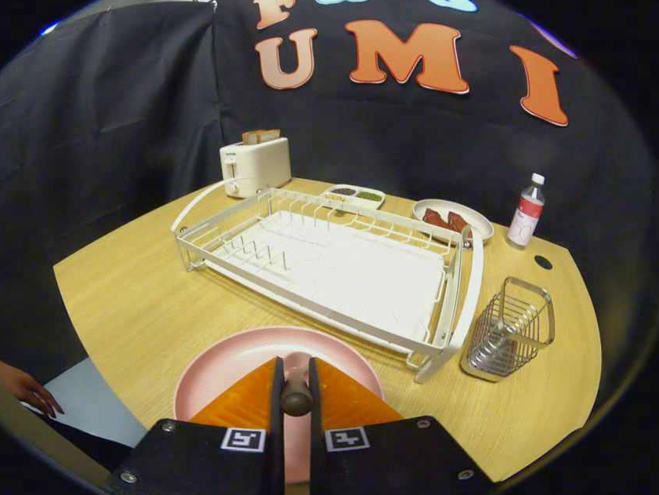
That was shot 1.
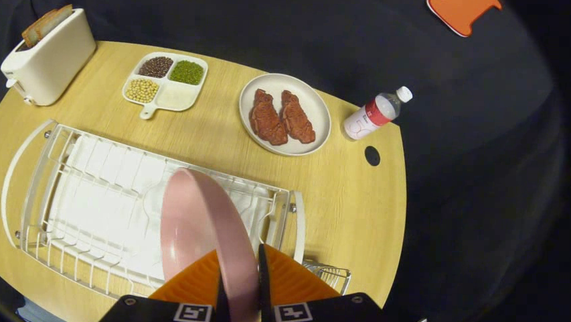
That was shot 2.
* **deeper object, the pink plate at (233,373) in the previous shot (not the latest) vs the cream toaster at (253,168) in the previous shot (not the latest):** the cream toaster
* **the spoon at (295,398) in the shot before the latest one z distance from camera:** 9.2cm
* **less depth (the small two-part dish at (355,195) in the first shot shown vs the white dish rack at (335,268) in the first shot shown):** the white dish rack
